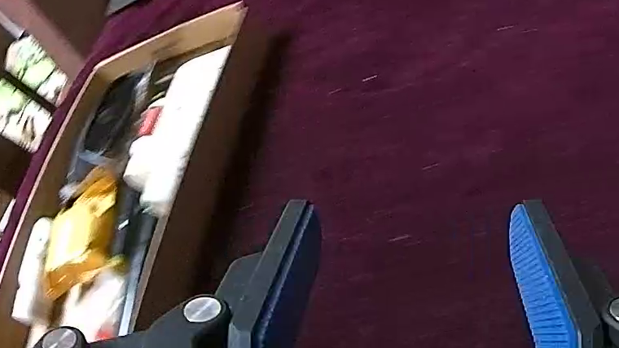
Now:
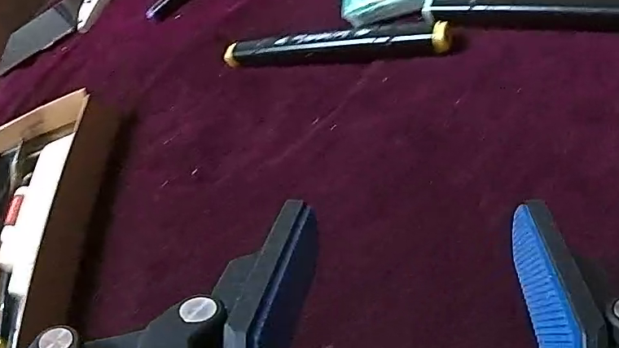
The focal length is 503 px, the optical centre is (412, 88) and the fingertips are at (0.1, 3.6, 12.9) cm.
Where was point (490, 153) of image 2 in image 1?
out of view
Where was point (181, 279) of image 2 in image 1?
[353, 185]
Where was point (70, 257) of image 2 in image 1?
[216, 170]
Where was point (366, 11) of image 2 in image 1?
out of view
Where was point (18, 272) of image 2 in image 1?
[156, 180]
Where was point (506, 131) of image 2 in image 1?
out of view
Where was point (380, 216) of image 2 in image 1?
[584, 108]
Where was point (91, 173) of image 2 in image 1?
[241, 89]
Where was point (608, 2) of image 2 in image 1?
out of view
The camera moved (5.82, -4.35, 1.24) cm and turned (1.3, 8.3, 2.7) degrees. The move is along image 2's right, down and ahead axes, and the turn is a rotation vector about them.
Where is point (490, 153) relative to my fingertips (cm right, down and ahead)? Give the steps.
In image 1: out of view, so can't triangulate
Depth ≈ 20.7 cm
Right of the camera = (x - centre x) · depth / focal length = (490 - 412) · 20.7 / 503 = 3.2 cm
Down from the camera = (y - centre y) · depth / focal length = (153 - 88) · 20.7 / 503 = 2.7 cm
From the fingertips = (right, down, depth) - fingertips = (3.2, 2.7, 20.7) - (0.1, 3.6, 12.9) = (3.1, -0.9, 7.8) cm
If I closed now, would that point be between the fingertips? no
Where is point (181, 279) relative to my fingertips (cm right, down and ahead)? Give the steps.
In image 1: (353, 185)
Lens distortion: too large to triangulate
Depth ≈ 22.1 cm
Right of the camera ≈ -11.6 cm
Down from the camera ≈ 9.7 cm
From the fingertips = (right, down, depth) - fingertips = (-11.6, 9.7, 22.1) - (0.1, 3.6, 12.9) = (-11.7, 6.1, 9.2) cm
If I closed now, would that point be between the fingertips? no
